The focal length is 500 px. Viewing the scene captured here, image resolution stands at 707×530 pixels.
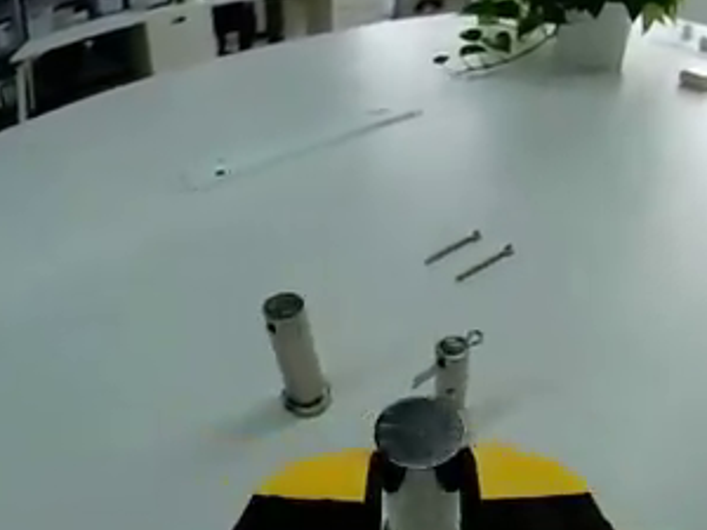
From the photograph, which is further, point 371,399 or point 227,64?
point 227,64

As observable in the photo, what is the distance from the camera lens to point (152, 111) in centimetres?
71.1

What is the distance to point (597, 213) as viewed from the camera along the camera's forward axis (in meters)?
0.38

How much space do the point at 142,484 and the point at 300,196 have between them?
285mm

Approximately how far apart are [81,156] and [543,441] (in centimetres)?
63.5

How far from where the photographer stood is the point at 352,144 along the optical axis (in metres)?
0.53

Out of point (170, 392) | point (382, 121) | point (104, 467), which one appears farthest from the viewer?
point (382, 121)

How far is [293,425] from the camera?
9.58 inches

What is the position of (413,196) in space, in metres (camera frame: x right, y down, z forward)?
(0.051, -0.059, 0.422)

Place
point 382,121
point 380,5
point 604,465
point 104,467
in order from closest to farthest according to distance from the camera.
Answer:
point 604,465 < point 104,467 < point 382,121 < point 380,5

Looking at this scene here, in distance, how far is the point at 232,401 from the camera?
25.7 cm

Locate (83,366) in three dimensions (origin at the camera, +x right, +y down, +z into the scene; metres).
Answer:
(-0.174, 0.067, 0.283)

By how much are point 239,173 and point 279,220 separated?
112mm

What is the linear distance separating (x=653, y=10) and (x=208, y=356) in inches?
36.63

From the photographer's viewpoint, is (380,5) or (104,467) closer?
(104,467)

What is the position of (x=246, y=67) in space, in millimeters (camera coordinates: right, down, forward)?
(-213, -374, 888)

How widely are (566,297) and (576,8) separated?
24.65 inches

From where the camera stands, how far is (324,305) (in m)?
0.32

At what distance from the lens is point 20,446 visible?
0.755 feet

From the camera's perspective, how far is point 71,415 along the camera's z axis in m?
0.25

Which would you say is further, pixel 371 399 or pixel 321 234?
pixel 321 234

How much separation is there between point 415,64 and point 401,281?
1.948 feet

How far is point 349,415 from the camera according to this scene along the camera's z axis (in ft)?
0.81
